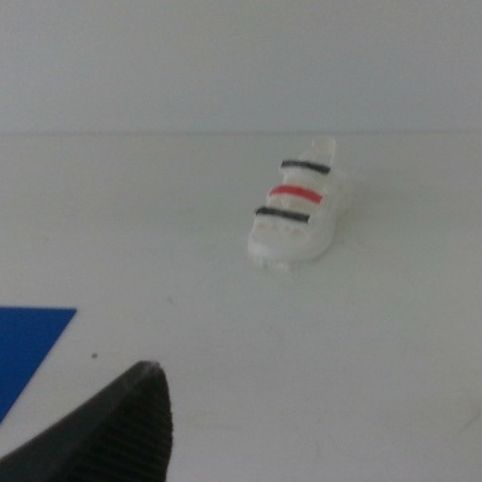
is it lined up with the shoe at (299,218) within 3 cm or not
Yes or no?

no

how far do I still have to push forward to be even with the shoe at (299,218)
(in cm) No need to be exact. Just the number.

30

